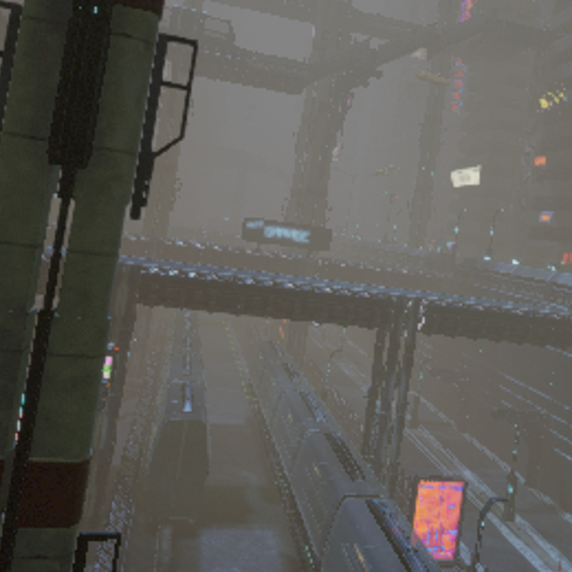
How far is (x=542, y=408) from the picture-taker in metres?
46.3

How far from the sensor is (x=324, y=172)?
242ft

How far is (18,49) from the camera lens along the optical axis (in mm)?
12442

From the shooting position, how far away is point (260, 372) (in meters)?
55.3

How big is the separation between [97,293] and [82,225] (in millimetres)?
1212

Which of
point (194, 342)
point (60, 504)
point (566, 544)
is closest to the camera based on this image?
point (60, 504)

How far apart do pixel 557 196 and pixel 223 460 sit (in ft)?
130

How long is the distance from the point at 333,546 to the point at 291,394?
16684mm

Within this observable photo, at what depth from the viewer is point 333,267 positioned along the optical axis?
64949 mm

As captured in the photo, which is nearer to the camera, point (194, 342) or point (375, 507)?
point (375, 507)

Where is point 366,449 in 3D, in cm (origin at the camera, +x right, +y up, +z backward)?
(460, -850, -3863)

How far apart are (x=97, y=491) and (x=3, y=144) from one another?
25.2 m

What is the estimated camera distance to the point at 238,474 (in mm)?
46868

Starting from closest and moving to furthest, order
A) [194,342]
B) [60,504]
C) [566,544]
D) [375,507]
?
1. [60,504]
2. [375,507]
3. [566,544]
4. [194,342]

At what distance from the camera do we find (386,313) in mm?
35236

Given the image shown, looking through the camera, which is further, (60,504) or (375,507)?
(375,507)

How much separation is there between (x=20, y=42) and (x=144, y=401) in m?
44.8

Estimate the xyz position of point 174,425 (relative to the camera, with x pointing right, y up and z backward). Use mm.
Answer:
(-4967, -6451, -36333)

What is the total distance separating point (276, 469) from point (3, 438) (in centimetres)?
2965

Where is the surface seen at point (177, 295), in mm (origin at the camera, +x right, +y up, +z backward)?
(-4694, -222, -33867)

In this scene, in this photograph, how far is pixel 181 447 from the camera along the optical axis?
120 ft

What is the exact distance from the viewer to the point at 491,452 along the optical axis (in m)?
53.0
